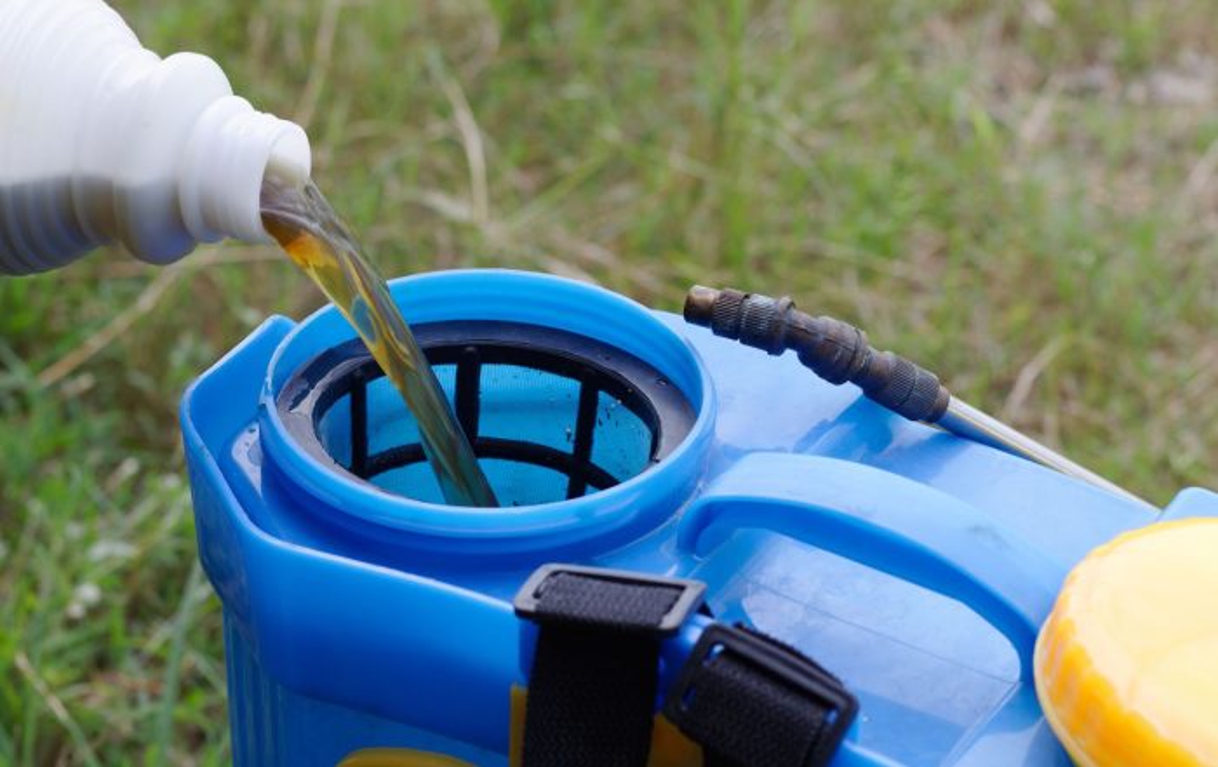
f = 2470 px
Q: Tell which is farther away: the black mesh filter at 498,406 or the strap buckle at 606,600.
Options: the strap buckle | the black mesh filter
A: the black mesh filter
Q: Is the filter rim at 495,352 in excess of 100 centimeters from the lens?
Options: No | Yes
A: No
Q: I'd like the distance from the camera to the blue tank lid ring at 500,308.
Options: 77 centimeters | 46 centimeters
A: 77 centimeters
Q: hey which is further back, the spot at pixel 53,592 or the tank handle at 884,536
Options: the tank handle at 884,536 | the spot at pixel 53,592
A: the spot at pixel 53,592
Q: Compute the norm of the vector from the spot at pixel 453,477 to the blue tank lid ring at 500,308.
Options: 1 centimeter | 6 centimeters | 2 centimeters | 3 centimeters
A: 6 centimeters
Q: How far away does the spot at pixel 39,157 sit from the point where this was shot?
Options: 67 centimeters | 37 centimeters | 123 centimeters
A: 67 centimeters
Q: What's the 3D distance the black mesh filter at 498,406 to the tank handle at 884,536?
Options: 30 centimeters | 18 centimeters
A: 18 centimeters
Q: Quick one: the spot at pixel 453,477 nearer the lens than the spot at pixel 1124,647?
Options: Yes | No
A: No
